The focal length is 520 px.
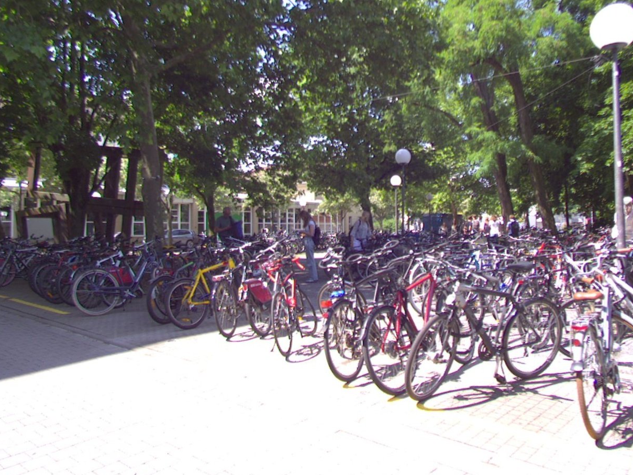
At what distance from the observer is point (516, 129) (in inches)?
1035

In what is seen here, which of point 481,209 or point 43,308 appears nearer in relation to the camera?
point 43,308

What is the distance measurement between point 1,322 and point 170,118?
14170 millimetres

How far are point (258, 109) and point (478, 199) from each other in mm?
34979

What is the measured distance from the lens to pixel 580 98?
23.0m

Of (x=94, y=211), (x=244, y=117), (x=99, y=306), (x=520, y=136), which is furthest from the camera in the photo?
(x=520, y=136)

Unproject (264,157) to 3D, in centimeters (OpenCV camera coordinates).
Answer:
(-184, -280, 1870)

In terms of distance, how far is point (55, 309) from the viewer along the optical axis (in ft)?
31.4

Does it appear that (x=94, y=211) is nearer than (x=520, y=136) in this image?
Yes

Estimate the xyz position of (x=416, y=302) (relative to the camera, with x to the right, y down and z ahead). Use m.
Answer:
(1.82, 1.13, 9.40)

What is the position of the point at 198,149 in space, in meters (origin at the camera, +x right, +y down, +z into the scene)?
(-4.37, -3.20, 19.61)

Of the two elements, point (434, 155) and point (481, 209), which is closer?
point (434, 155)

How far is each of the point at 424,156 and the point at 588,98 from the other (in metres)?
17.3

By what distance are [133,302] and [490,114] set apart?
25566 millimetres

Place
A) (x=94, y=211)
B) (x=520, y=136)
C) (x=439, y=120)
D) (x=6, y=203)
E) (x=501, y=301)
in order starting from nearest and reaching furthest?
(x=501, y=301), (x=94, y=211), (x=520, y=136), (x=439, y=120), (x=6, y=203)

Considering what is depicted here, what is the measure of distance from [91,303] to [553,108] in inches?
1007

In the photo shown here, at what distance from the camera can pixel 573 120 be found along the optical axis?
23625 mm

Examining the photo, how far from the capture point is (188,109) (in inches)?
787

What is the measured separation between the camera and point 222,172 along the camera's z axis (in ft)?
62.1

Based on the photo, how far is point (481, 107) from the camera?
91.1 feet

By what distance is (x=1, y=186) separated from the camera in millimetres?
17597

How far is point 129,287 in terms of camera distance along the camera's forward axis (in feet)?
31.0

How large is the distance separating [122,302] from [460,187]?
1599 inches
